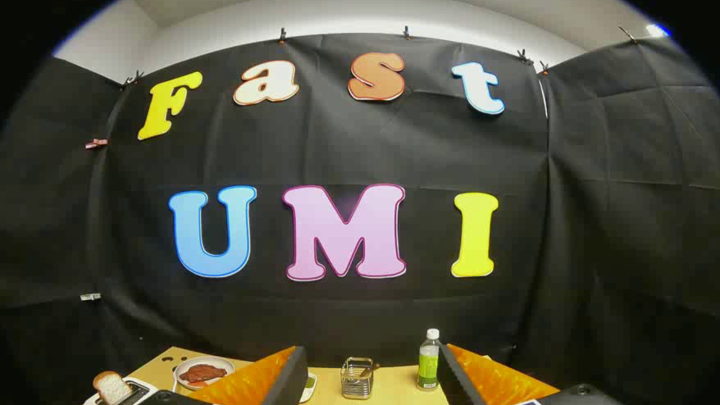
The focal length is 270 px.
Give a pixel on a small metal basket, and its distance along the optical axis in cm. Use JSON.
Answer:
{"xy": [357, 378], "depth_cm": 49.9}

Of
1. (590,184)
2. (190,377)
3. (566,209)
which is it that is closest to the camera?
(190,377)

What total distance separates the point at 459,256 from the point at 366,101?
2.111ft

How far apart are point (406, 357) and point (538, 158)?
94.8 centimetres

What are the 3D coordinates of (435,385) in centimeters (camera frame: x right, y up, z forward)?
(18.5, -51.2, 49.5)

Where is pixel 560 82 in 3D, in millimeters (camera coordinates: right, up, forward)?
(858, 670, 828)

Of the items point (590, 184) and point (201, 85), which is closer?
point (590, 184)

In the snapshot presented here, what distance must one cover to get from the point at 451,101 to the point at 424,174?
0.341 m

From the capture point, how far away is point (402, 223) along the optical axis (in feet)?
2.552

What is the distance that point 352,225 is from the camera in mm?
768

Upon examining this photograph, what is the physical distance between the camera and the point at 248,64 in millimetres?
837

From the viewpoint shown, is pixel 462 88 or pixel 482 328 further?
pixel 462 88

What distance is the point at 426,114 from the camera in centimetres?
83.6

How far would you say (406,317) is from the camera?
0.739 metres

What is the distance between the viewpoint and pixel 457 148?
82.5cm

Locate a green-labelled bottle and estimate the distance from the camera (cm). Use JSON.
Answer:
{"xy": [429, 360], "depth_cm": 50.5}

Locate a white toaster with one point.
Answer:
(119, 402)

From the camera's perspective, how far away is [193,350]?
2.290ft

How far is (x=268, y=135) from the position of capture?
0.799 m

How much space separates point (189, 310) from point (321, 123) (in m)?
0.831
